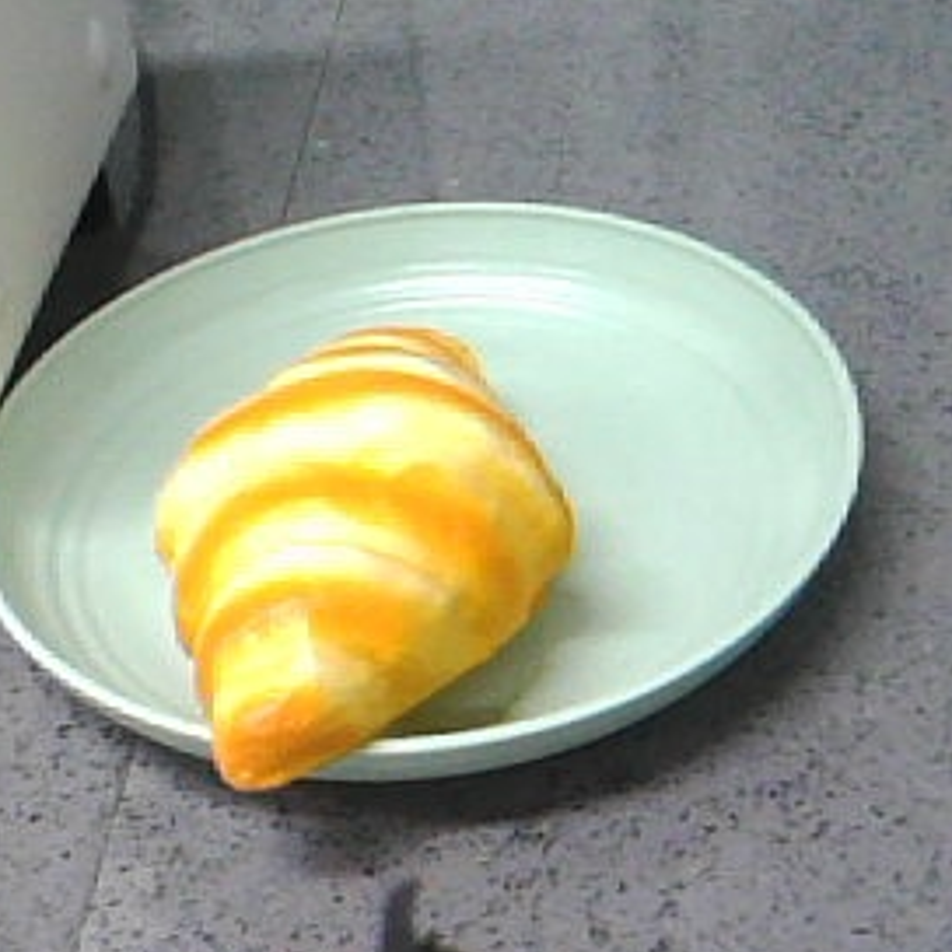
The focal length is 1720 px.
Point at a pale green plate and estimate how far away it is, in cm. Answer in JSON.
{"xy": [691, 411], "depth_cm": 40.6}
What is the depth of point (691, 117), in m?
0.529
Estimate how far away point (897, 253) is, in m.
0.459
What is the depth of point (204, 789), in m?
0.349
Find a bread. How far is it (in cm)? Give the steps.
Location: (365, 523)
Opposite edges: (188, 644), (523, 428)
Span in pixels = √((523 - 188)² + (644 - 428)²) = 399 px
Real span ≈ 7.7 cm
Depth = focal length × real span / span in pixels = 1720 × 7.7 / 399 = 33.2 cm
